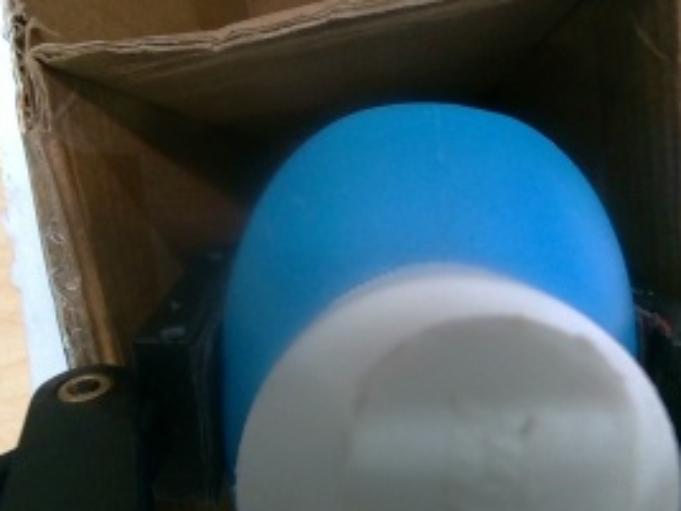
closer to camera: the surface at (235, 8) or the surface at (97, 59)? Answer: the surface at (97, 59)
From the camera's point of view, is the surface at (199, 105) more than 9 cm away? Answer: yes
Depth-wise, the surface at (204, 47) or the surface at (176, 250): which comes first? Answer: the surface at (204, 47)
